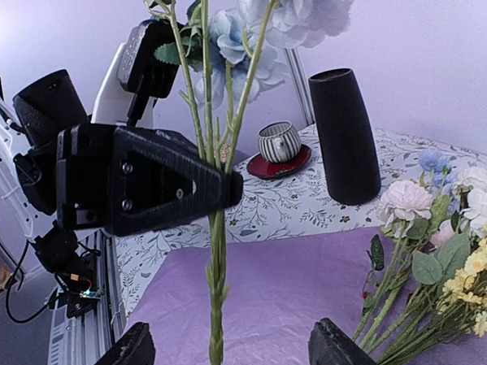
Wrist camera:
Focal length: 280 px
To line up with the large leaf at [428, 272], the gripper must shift right.
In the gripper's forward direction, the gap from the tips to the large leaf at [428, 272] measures 4 inches.
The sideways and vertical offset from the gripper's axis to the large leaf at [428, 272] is 8 inches to the right and 3 inches down.
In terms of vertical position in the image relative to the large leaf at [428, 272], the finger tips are further down.
